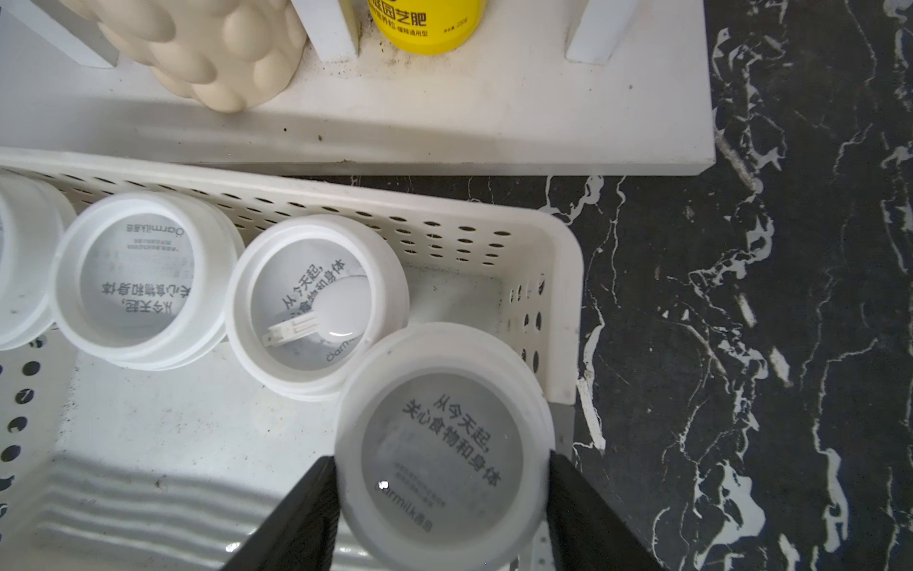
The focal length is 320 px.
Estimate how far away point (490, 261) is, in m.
0.173
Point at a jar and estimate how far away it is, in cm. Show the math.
Pixel: (441, 446)
Opposite edges: (335, 446), (554, 446)
Apparent size = 554 - 335 = 219 px
True size: about 5.7 cm
Depth = focal length * true size / apparent size = 320 * 5.7 / 219 = 8.3 cm
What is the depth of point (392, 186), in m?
0.211
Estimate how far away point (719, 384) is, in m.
0.192
